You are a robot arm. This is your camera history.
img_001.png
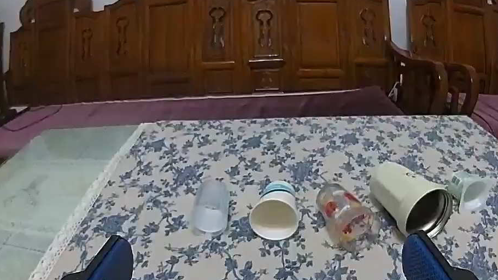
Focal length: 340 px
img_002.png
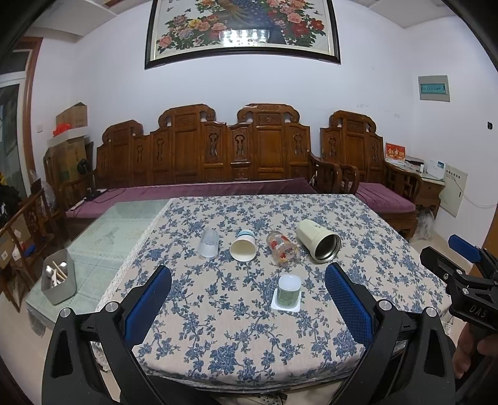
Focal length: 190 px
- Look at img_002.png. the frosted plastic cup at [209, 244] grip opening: 0.06 m
